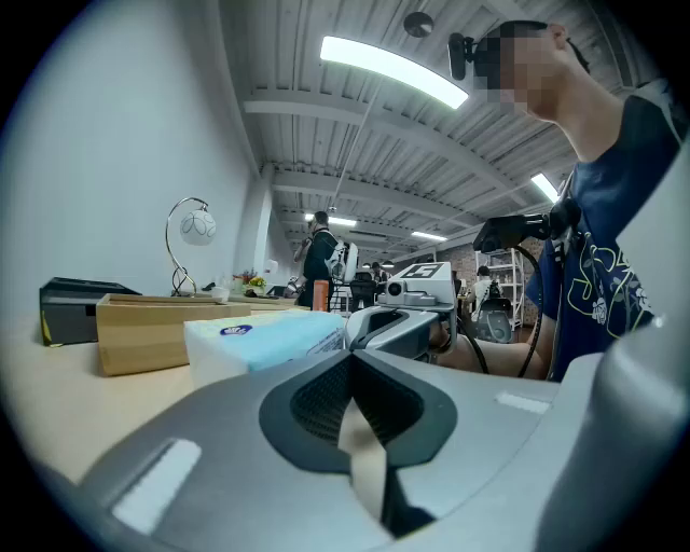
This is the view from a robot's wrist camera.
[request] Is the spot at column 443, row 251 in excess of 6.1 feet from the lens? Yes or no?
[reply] yes
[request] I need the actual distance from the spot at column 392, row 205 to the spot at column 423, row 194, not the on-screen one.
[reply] 2.5 feet
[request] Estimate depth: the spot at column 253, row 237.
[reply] 7.1 feet
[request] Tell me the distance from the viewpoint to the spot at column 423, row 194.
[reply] 10.1 feet
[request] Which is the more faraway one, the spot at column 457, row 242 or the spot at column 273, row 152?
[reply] the spot at column 457, row 242
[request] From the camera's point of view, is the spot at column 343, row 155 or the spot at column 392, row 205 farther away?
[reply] the spot at column 392, row 205
